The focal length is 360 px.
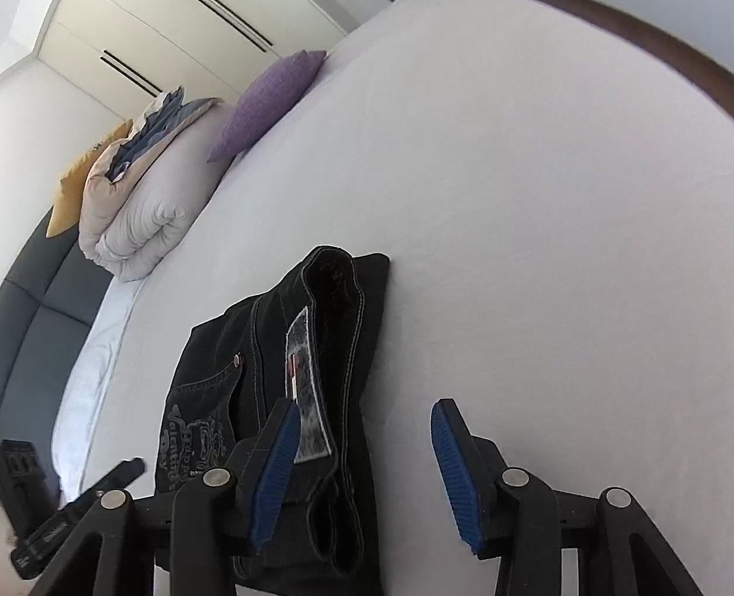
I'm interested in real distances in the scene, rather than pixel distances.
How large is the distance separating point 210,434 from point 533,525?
26.7cm

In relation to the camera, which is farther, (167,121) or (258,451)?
(167,121)

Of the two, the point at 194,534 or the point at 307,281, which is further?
the point at 307,281

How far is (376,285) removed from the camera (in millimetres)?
221

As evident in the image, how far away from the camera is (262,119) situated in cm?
83.6

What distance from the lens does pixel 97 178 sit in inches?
32.75

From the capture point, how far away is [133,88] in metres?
2.056

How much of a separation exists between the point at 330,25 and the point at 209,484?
2.346 metres

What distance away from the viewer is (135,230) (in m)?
0.945

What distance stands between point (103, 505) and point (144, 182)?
1135mm

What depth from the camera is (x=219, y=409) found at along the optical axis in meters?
0.270

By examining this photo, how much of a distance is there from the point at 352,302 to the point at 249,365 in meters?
0.110

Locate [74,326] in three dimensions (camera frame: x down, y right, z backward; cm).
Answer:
(12.1, -146.5, -138.8)

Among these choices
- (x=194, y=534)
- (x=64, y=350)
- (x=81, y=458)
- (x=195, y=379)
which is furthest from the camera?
(x=64, y=350)

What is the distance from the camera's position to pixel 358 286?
0.727 feet

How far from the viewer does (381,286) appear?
22.1cm

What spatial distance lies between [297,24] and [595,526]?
2.422 metres

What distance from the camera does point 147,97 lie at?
2149 mm

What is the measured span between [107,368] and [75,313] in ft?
2.154

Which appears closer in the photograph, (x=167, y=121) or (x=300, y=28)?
(x=167, y=121)

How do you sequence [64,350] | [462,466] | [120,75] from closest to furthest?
[462,466], [64,350], [120,75]

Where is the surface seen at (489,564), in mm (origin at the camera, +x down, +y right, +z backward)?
(98, 46, -102)

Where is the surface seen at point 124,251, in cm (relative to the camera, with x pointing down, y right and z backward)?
(-16.8, -81.7, -102.7)
